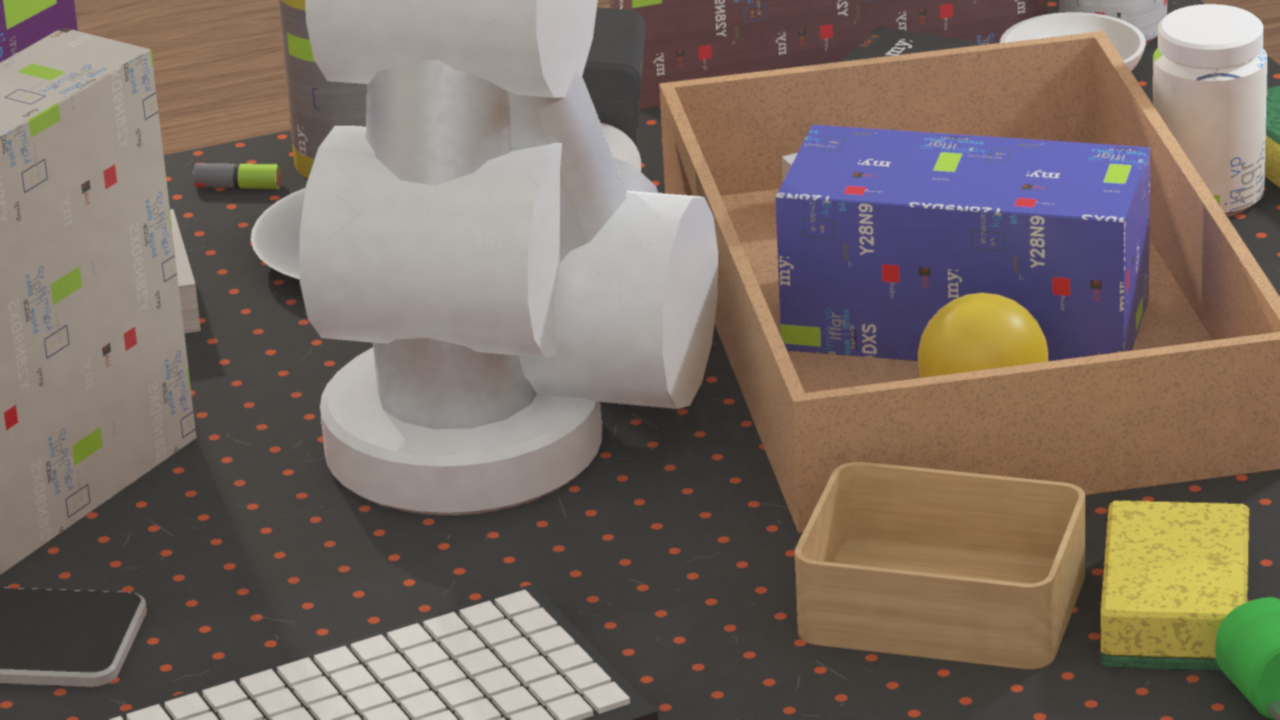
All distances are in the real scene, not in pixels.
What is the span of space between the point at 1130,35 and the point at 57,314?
760 mm

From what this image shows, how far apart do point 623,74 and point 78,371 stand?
0.340 m

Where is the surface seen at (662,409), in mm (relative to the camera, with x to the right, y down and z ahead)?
(12, 26, 2225)

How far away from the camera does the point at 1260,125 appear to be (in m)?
2.366

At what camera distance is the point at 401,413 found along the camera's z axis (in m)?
2.153

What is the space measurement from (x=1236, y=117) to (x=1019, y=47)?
0.466 ft

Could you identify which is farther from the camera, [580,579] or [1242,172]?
[1242,172]

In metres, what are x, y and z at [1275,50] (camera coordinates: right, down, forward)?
(0.602, -0.293, 4.004)

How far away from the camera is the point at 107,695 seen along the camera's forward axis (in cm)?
201.0

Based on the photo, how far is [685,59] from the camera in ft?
8.330

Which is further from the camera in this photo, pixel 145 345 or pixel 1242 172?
pixel 1242 172

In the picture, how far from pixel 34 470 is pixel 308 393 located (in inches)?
7.71

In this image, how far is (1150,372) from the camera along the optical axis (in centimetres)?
209.9

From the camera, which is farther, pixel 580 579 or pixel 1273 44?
pixel 1273 44

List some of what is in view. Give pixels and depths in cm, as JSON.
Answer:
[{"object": "tray", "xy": [941, 564], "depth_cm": 206.9}, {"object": "battery", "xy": [236, 176], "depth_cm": 247.2}]

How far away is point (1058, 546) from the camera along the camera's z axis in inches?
81.26

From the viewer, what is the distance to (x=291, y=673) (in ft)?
6.519

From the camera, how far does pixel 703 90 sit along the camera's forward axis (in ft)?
7.876
